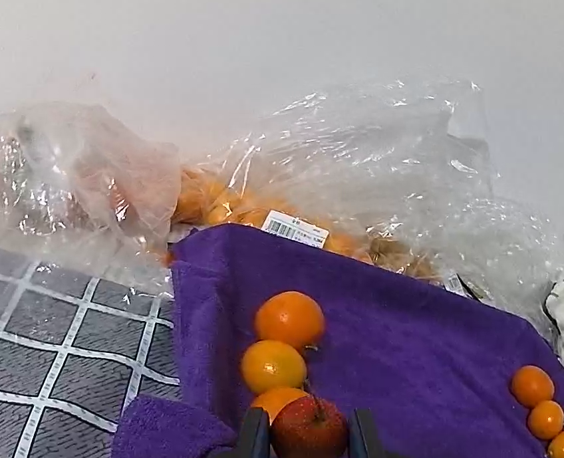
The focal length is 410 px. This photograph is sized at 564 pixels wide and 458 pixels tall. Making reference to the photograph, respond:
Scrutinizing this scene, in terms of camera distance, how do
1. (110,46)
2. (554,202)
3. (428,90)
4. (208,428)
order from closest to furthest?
1. (208,428)
2. (110,46)
3. (428,90)
4. (554,202)

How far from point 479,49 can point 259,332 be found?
0.39 metres

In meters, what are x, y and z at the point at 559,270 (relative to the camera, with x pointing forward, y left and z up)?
(0.480, -0.389, -0.039)

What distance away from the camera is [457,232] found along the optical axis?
17.10 inches

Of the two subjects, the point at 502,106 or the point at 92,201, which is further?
the point at 502,106

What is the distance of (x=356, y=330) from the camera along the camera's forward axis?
30.3 cm

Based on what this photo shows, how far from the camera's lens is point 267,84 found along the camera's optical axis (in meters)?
0.41

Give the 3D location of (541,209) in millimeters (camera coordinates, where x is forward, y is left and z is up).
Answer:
(492, -358, 45)

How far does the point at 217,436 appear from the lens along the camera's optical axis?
5.29 inches

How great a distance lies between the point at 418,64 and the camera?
403 mm

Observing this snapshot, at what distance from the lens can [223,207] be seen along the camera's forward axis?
377 mm

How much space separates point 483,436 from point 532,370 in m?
0.09

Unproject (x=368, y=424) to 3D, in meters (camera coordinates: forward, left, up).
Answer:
(0.097, -0.023, -0.051)

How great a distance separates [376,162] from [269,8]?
7.81 inches

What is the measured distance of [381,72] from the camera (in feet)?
1.33

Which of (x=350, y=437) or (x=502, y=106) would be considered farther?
(x=502, y=106)

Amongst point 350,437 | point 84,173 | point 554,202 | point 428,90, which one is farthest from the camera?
point 554,202

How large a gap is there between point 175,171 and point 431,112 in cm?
27.9

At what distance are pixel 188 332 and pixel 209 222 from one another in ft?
0.59

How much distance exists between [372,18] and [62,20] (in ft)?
1.04

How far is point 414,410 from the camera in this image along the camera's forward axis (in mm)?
239

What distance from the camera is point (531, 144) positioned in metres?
0.45

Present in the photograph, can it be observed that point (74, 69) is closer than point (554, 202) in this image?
Yes
